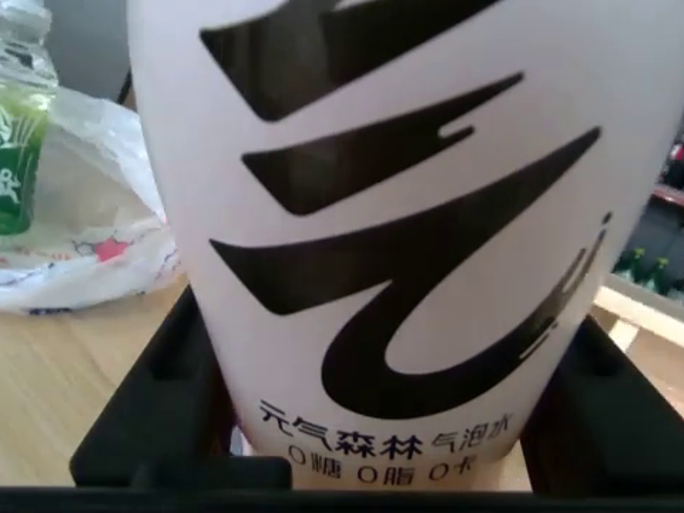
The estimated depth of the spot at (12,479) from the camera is 241mm.
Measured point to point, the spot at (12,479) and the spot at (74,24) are 672mm apart.
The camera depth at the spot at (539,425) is 88mm.
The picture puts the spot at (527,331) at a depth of 63mm.
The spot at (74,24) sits 680mm from the camera.
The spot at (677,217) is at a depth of 1621mm.
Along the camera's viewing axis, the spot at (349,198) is 50mm out.
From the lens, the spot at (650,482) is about 65mm away.
